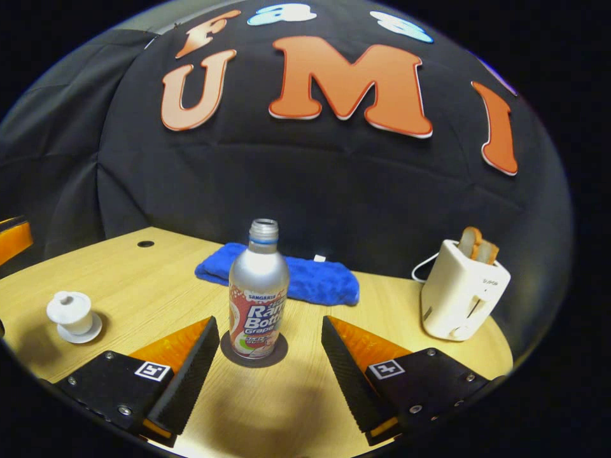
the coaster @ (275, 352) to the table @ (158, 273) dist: 31.1 centimeters
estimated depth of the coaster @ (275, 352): 22.5 centimeters
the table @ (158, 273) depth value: 34.2 centimeters
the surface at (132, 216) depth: 55.9 centimeters
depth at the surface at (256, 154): 42.3 centimeters
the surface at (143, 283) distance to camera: 29.3 centimeters
